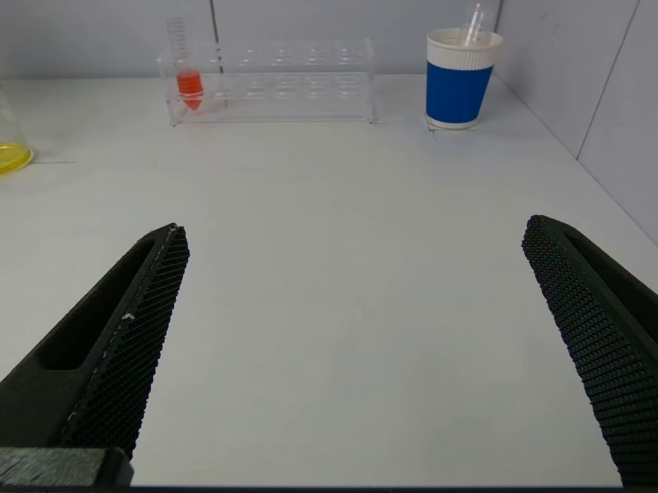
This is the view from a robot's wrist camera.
how far between point (543,121) and point (181,195)
I need it in metres.
0.410
how far between point (475,413) and point (549,388)
I need it in metres.
0.047
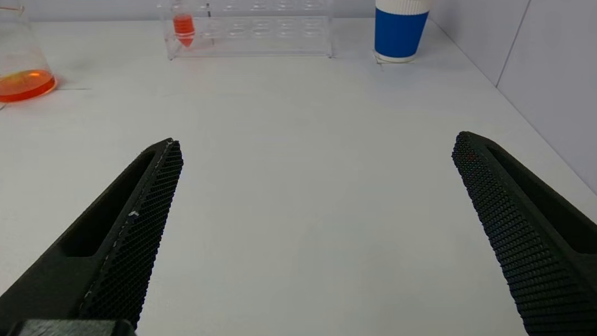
how far between point (0,187) and point (323,215)
I need it in metres.
0.283
how far between point (213,145) and point (472,0)
I need it in metres.
0.413
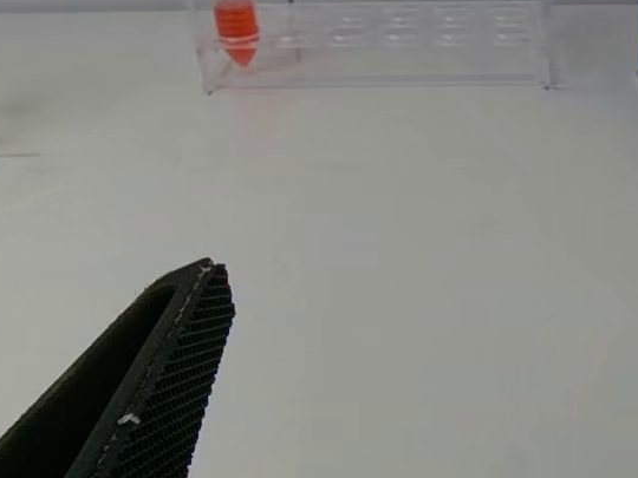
how far between point (258,366) and point (137,39)
I need it in metres.
0.413
how far between point (587,374) and point (174,260)
I need it in metres.
0.204
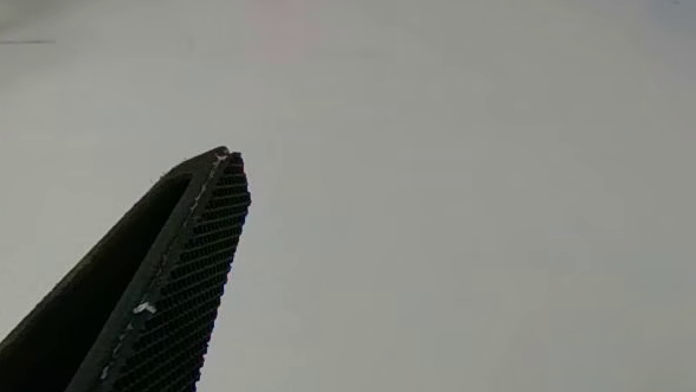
how far between point (482,117) and point (109,21)
I need it in metres.
0.255
how far between point (321,184) and point (271,387)
I need it in metres.
0.110
